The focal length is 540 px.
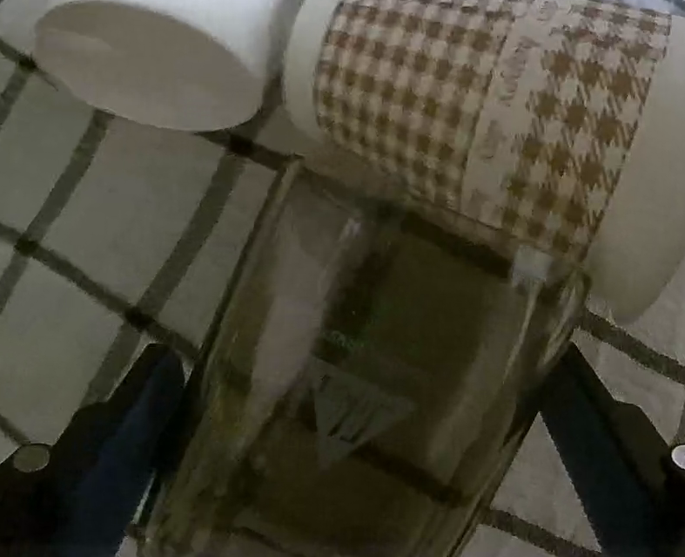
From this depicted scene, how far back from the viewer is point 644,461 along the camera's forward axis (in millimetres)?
73

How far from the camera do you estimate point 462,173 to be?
10.0 cm

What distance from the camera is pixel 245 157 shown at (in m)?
0.156

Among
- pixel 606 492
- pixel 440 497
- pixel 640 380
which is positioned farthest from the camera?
pixel 640 380

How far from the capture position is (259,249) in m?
0.115

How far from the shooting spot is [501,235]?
0.105 metres

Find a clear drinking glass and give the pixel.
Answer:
(355, 428)

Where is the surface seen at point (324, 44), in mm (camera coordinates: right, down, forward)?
(-4, -50, 107)

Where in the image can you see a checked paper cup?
[503, 132]

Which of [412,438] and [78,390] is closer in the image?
[412,438]

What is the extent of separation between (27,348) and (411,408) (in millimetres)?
128

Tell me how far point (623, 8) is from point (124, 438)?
12.5 cm

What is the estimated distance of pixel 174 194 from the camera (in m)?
0.157

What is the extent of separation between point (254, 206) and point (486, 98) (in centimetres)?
8.2

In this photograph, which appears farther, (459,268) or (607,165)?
(459,268)

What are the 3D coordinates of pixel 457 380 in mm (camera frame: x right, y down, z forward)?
(23, 21, 105)

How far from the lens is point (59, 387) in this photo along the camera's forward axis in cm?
15.2

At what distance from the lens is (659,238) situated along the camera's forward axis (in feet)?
0.259

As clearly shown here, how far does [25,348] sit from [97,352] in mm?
30
